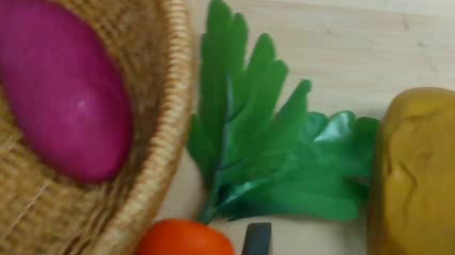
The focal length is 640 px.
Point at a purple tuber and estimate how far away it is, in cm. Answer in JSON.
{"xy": [54, 88], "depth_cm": 25.2}
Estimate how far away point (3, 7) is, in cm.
27.5
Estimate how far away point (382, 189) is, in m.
0.249
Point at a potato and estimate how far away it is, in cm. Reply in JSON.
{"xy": [434, 197], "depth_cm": 24.3}
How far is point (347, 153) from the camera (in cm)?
29.7
